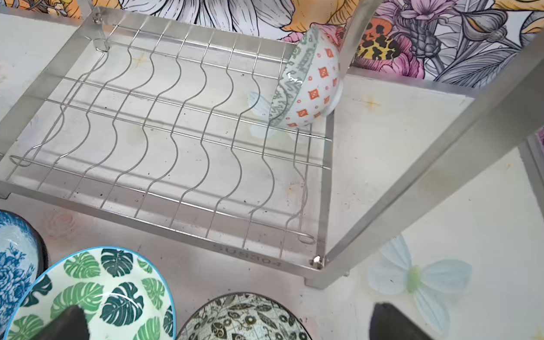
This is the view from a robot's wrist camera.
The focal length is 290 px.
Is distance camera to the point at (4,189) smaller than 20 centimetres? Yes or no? No.
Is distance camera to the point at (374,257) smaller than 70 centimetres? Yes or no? Yes.
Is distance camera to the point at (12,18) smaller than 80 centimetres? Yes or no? Yes.
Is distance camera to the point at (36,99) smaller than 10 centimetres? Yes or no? No.
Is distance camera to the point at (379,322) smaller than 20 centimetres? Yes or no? Yes.
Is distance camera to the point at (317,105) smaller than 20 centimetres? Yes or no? No.
